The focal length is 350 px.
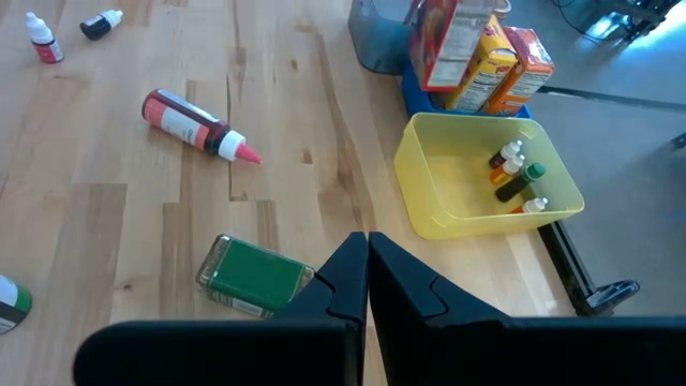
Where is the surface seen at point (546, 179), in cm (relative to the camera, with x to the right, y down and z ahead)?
(23.7, -1.5, 40.0)

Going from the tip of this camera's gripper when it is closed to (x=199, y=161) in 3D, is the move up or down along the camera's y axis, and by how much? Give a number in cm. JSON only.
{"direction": "up", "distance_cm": 4.9}

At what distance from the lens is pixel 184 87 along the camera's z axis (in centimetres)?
38.3

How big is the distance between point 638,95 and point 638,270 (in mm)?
1335

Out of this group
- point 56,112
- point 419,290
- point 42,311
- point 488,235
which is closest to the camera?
point 419,290

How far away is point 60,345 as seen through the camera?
24.2 cm

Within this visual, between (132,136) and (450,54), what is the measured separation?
0.327m

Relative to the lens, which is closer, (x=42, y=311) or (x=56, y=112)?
(x=42, y=311)

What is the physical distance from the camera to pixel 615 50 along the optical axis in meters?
2.350

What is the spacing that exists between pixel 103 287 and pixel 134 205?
0.073 m

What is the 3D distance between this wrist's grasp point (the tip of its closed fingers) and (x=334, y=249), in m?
0.231

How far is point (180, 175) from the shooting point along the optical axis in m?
0.330

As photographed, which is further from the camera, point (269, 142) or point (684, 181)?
point (684, 181)

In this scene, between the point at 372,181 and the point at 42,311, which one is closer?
the point at 42,311

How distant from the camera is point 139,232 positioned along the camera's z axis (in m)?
0.294

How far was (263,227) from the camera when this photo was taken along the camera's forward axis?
0.327 metres

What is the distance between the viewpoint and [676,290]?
1.381m

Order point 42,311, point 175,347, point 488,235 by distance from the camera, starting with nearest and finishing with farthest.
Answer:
point 175,347, point 42,311, point 488,235

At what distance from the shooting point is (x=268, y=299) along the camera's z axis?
0.841ft

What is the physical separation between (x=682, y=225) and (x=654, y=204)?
0.143m

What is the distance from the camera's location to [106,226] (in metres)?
0.289

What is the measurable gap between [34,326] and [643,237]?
1.967 meters

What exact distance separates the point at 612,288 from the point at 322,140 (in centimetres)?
35.5

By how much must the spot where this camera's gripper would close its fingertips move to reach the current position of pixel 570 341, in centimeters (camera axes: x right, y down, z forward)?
(1.3, -0.3, -7.3)

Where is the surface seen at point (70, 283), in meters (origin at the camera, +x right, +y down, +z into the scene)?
(-0.204, 0.069, 0.262)

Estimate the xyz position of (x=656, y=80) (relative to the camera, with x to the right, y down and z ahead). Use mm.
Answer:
(2096, -738, 2295)

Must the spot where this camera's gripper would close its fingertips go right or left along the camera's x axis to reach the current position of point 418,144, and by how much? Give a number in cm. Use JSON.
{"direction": "right", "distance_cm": 6.7}
